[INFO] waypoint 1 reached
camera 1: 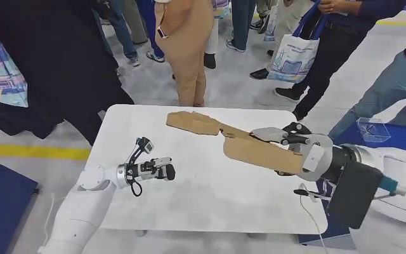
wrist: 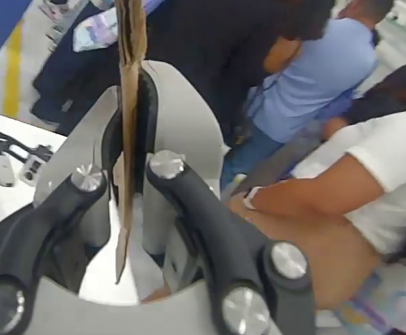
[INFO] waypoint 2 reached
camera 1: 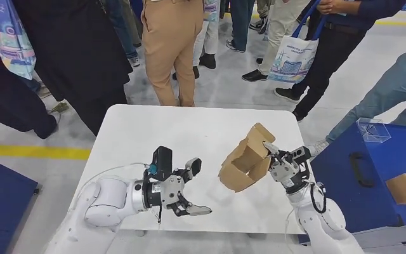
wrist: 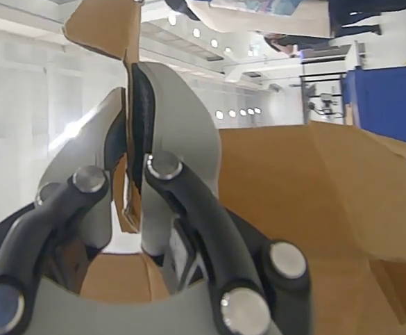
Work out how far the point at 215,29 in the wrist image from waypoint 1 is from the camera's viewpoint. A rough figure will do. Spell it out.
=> One hundred seven centimetres
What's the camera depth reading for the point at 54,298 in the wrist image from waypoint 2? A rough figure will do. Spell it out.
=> Six centimetres
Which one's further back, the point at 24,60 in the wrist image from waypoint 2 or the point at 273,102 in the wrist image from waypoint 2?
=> The point at 273,102 in the wrist image from waypoint 2
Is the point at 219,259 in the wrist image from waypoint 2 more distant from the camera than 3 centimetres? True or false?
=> True
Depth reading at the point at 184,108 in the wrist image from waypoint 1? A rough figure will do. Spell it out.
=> Ten centimetres
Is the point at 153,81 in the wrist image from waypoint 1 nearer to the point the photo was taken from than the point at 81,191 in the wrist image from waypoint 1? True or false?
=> False
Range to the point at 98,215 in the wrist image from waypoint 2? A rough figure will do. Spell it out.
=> Nine centimetres
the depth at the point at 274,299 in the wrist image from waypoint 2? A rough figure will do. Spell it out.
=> Eight centimetres
